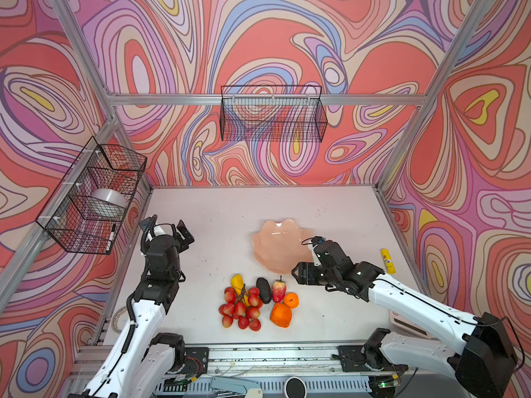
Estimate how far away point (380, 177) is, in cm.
124.3
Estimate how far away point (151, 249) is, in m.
0.57
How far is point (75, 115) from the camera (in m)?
0.78
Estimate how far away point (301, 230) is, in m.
1.01
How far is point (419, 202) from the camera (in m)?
0.98
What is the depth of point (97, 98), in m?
0.88
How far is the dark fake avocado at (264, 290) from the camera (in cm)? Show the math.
Physical size ~ 9.0 cm
Edge pixels: (260, 277), (268, 302)
Size in pixels = sqrt((268 - 260)**2 + (302 - 277)**2) = 26 px
Focal length ~ 240 px
Distance from the camera = focal length * physical size / size in pixels = 240 * 9.0 / 26 = 83.1 cm
